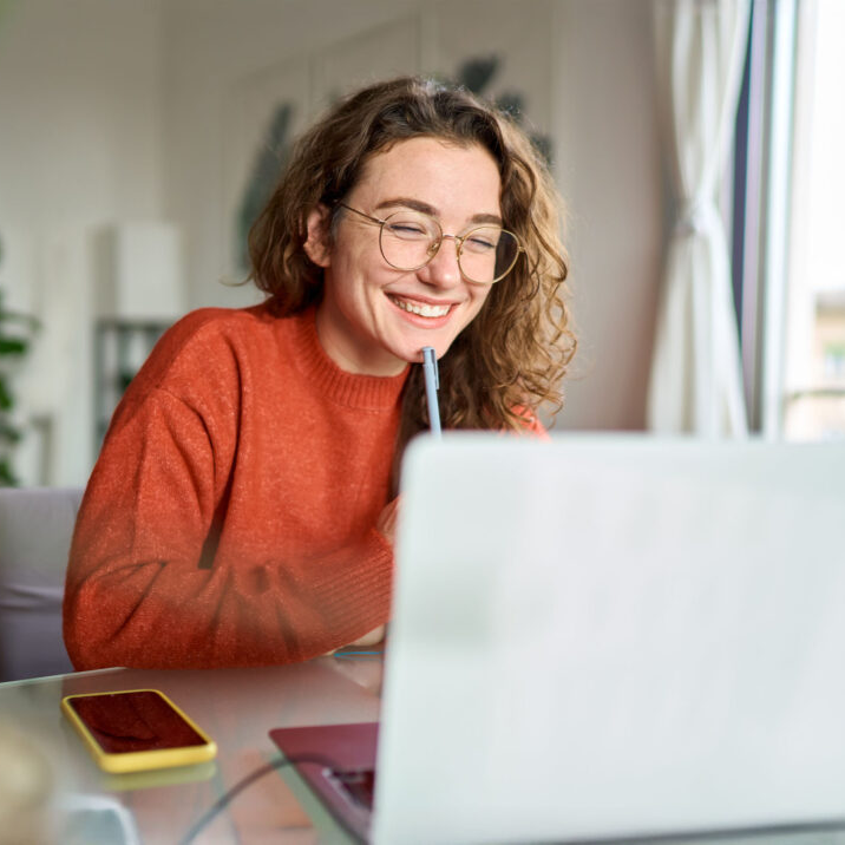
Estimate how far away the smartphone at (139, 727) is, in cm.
79.9
